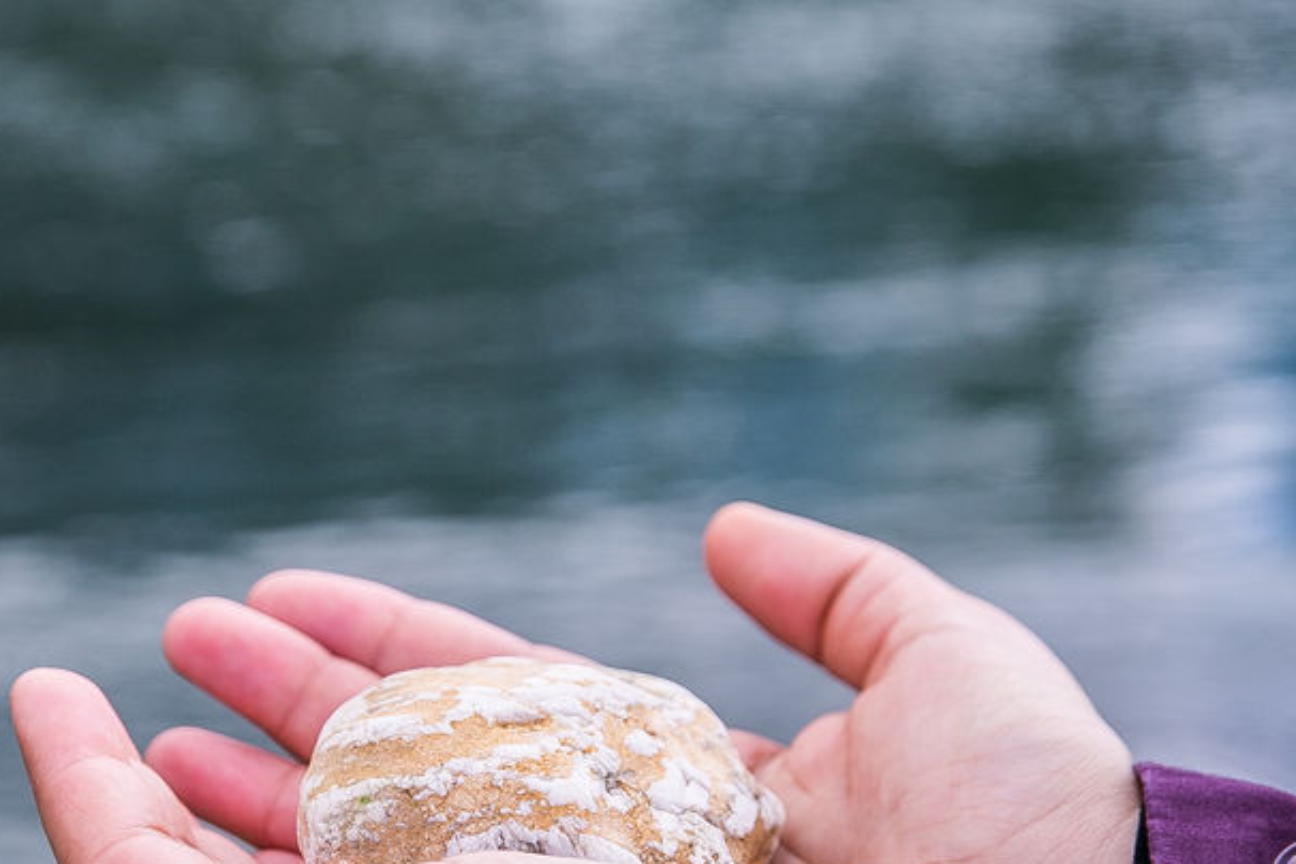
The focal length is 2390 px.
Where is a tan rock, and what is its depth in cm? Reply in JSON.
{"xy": [529, 773], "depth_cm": 40.8}
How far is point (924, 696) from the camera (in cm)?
44.8
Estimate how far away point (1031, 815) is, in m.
0.42
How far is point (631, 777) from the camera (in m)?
0.42
